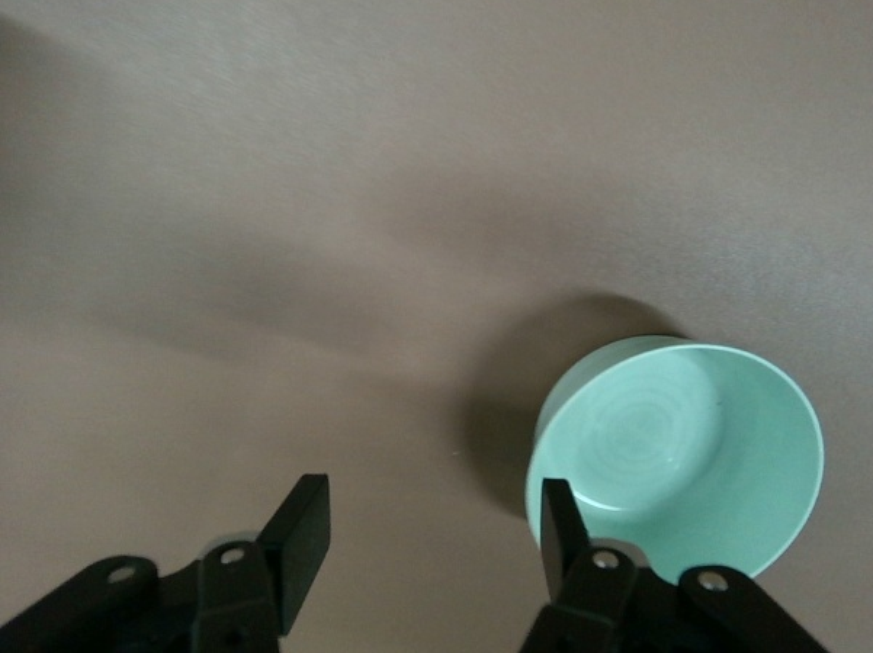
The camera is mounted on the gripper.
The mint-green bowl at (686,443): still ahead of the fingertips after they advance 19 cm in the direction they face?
nope
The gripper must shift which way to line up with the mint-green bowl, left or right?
right
